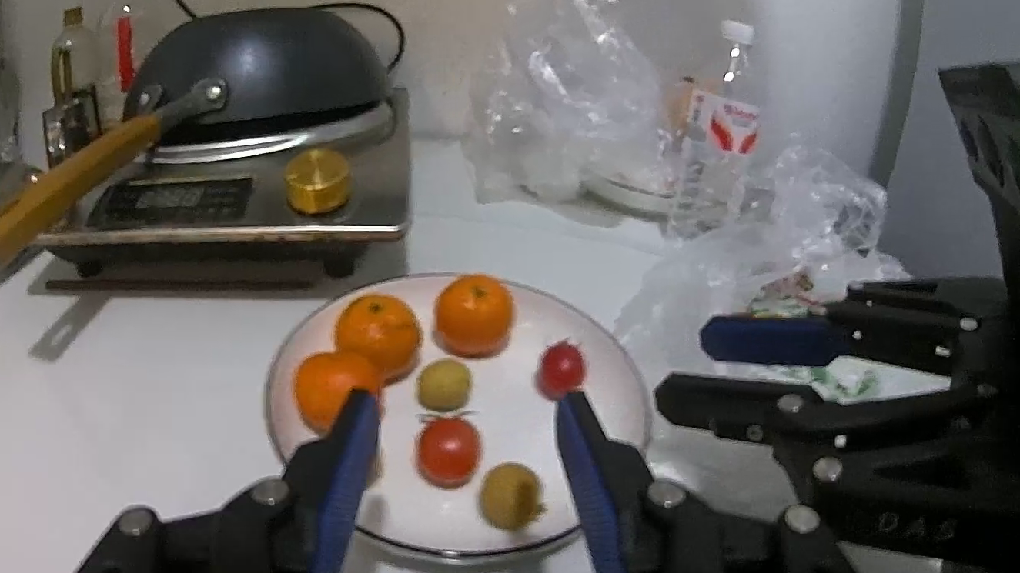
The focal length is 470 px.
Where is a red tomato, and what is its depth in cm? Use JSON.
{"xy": [448, 447], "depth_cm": 17.9}
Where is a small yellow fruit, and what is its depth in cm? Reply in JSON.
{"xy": [443, 388], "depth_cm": 21.6}
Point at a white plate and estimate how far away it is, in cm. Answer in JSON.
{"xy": [413, 516], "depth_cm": 17.1}
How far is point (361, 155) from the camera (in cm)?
32.9
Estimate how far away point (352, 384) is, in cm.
19.1
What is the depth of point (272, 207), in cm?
26.7
